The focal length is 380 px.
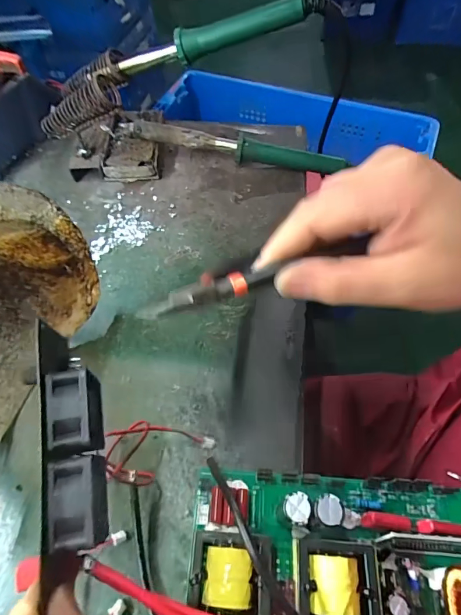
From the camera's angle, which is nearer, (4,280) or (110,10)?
(4,280)

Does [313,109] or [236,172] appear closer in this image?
[236,172]

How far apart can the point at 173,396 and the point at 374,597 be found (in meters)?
0.183

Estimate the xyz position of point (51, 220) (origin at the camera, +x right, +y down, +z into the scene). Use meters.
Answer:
(-0.117, -0.057, 0.250)

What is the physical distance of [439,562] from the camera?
0.245 metres

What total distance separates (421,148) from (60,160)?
73.2 cm

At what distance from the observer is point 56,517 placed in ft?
0.557

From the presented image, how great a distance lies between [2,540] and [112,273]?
0.230m

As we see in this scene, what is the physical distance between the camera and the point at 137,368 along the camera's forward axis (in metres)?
0.324

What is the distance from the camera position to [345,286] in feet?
0.625

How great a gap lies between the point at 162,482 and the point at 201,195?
301 mm

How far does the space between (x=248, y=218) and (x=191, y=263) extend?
0.087 metres

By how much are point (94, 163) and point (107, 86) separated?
0.086 m

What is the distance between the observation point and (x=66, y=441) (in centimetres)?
18.5

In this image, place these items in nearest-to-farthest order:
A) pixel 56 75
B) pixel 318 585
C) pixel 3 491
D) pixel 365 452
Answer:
pixel 318 585
pixel 3 491
pixel 365 452
pixel 56 75

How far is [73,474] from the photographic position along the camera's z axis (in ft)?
0.592

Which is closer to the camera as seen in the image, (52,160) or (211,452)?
(211,452)

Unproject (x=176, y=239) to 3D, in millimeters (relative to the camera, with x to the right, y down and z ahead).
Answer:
(-57, -71, 401)

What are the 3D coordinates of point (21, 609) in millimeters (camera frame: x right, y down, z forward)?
(-83, 120, 152)

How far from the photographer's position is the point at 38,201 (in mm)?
233

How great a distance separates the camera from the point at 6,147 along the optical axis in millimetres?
465

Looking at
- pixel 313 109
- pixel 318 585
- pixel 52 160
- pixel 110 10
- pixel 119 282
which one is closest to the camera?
pixel 318 585

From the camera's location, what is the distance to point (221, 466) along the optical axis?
28.0cm
